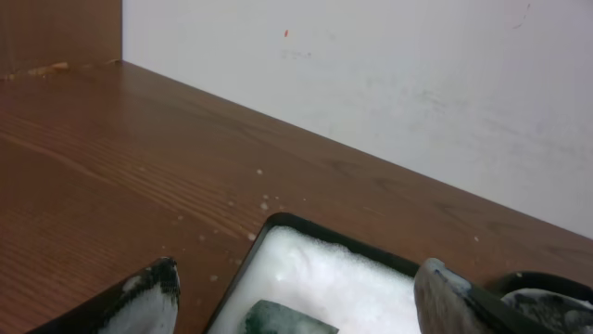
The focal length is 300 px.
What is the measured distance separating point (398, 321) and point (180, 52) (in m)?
0.594

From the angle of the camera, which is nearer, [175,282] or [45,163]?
[175,282]

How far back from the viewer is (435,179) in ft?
1.954

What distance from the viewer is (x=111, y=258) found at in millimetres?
265

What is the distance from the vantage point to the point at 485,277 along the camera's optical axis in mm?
388

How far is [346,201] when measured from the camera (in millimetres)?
443

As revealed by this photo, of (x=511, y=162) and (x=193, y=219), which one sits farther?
(x=511, y=162)

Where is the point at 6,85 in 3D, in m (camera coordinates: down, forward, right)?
(-0.121, 0.442, -0.434)

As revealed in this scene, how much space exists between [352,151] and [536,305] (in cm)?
35.5

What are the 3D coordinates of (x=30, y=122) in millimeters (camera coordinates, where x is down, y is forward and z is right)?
(-58, 388, -350)

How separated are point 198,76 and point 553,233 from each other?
746 mm

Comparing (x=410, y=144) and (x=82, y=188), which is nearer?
(x=82, y=188)

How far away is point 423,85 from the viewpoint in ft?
1.718

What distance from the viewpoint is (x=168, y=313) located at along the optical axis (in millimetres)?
88

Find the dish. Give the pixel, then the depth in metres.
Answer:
(315, 269), 0.282 metres

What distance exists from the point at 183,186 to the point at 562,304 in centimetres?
49.8

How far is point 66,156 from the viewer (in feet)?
1.163

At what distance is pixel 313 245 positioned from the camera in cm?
30.5

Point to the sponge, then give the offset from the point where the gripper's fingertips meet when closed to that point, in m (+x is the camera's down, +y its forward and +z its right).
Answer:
[282,319], offset (0.080, 0.128, -0.011)
